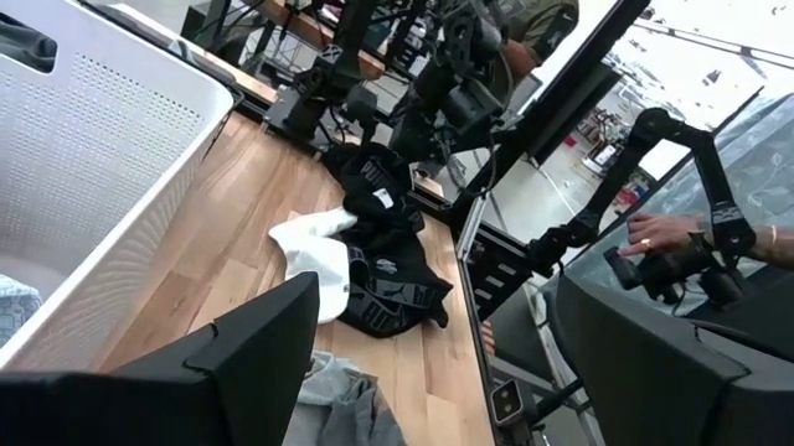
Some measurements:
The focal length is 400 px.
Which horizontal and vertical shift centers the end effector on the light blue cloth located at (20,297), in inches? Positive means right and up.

-7.1, -1.4

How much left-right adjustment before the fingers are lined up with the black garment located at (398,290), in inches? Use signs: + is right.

-0.5

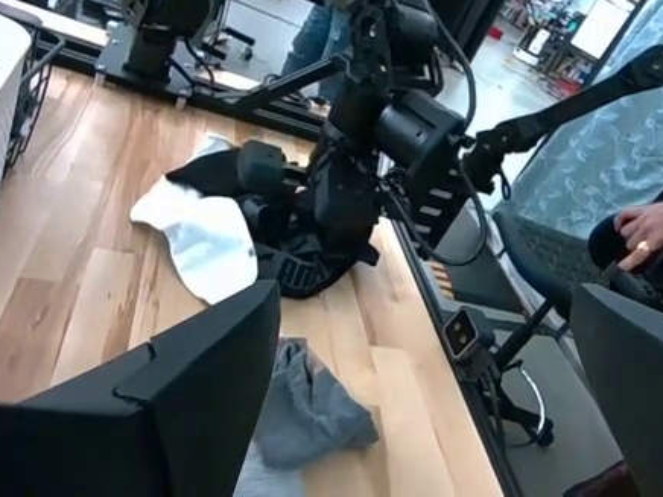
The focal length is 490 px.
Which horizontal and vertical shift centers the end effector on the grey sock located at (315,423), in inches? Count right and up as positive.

-2.3, -7.8

